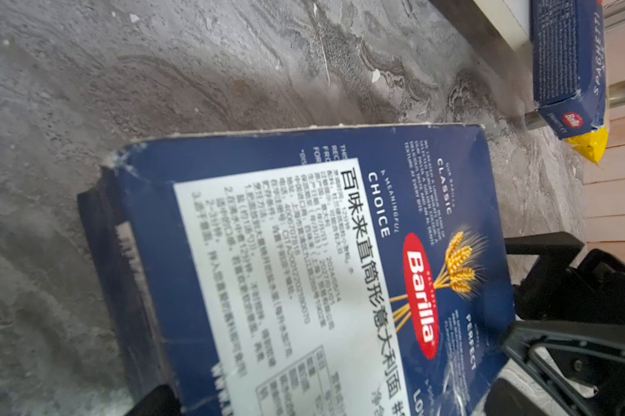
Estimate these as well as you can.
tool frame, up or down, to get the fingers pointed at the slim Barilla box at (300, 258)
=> It's up.
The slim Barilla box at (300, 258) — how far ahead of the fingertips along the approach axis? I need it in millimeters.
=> 18 mm ahead.
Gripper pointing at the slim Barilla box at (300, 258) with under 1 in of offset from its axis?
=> no
